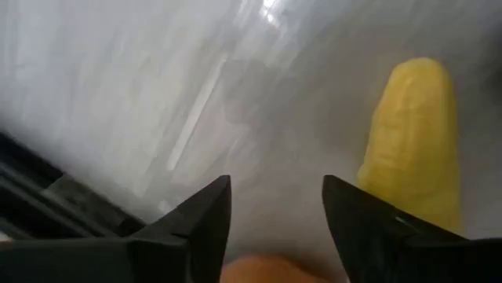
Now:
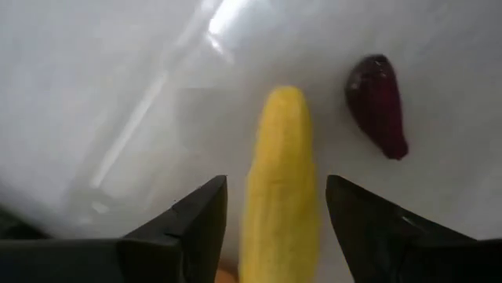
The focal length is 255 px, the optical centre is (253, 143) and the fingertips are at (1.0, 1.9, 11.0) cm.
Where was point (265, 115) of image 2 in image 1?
[385, 94]
